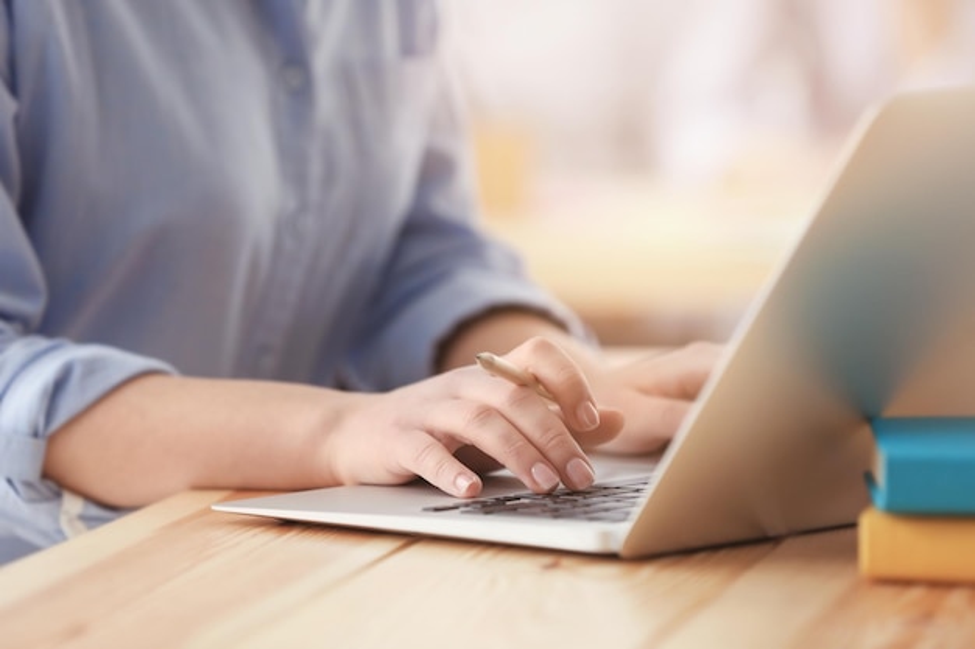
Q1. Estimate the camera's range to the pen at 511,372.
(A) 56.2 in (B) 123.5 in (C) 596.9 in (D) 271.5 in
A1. A

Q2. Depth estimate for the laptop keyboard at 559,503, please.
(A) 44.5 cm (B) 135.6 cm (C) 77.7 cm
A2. B

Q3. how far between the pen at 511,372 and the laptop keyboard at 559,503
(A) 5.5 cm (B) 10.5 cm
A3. B

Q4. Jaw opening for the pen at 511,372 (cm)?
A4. 0.9 cm

